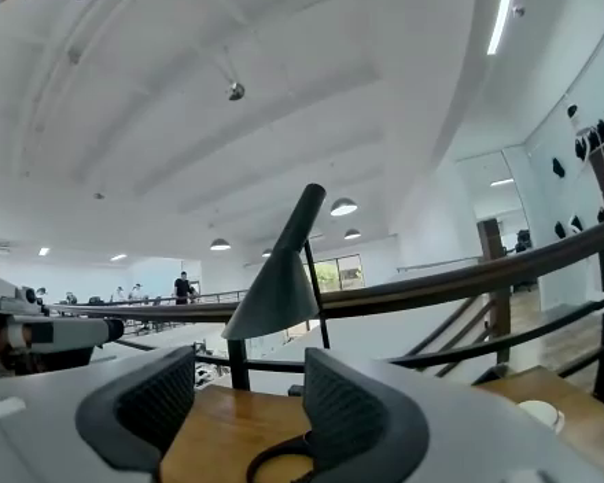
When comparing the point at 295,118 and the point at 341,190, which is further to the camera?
the point at 341,190

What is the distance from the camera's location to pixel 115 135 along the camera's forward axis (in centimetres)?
231.2

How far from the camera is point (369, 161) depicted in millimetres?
4778

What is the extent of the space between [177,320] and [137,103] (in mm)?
3222

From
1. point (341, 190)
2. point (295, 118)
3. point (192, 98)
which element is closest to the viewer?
point (192, 98)

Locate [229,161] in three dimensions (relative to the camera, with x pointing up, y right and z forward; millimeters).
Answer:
(1662, -1404, 3911)

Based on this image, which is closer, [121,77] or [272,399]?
[272,399]

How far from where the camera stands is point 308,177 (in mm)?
4945

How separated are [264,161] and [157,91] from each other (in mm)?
2431

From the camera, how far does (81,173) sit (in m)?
2.51

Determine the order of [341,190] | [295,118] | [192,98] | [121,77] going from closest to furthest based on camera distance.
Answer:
[121,77], [192,98], [295,118], [341,190]

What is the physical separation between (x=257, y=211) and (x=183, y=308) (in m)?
5.26

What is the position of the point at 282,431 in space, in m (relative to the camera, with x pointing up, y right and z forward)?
(-0.467, -0.022, 0.406)

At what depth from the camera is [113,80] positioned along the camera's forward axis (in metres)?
1.58

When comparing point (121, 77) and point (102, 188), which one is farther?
point (102, 188)

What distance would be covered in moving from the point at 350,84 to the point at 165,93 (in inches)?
109.79

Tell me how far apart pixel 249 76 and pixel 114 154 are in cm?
271.6

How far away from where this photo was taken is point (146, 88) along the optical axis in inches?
76.64

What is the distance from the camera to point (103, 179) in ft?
9.56

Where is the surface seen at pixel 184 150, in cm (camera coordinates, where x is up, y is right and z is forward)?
(174.1, -208.1, 326.2)

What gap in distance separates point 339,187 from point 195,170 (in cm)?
356.6

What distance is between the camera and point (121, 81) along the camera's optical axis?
5.472 feet

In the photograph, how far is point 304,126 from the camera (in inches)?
140.87
